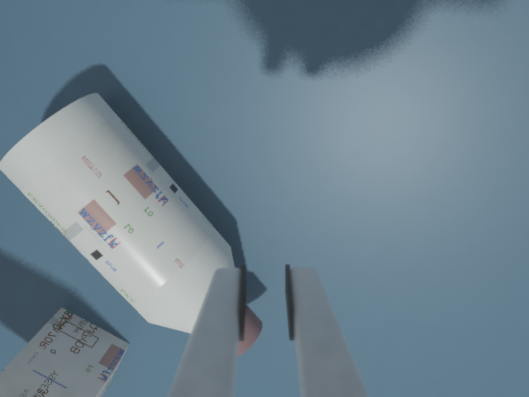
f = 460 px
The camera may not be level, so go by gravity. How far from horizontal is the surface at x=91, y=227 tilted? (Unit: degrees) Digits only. 6
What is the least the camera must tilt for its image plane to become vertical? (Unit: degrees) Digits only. 63
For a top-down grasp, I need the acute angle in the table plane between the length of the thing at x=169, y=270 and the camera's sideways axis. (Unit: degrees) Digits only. 51
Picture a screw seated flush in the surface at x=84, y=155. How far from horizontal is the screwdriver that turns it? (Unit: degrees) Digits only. 45
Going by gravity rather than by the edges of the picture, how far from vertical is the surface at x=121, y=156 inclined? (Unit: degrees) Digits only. 19
